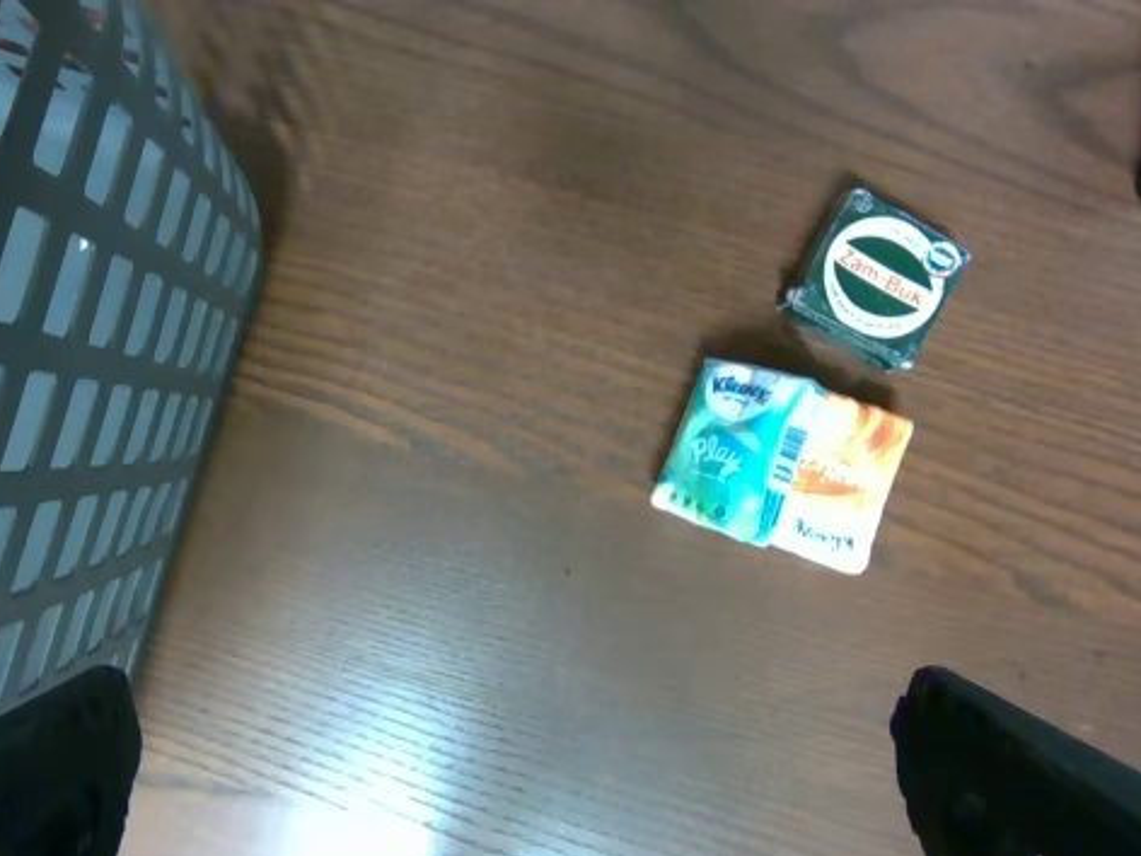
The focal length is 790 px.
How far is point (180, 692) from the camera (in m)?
0.380
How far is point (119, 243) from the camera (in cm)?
22.8
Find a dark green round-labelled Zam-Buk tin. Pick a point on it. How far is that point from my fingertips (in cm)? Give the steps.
Where the fingertips would meet: pixel (501, 714), depth ~ 9.5 cm
Dark green round-labelled Zam-Buk tin: pixel (885, 264), depth ~ 35.9 cm
Forward = object depth - fingertip depth = 35.9 - 9.5 = 26.4 cm
Right of the fingertips ~ 17.4 cm
Down from the fingertips ~ -11.3 cm
Straight-line distance = sqrt(forward**2 + right**2 + down**2) = sqrt(26.4**2 + 17.4**2 + (-11.3)**2) = 33.6 cm
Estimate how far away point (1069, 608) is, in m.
0.374
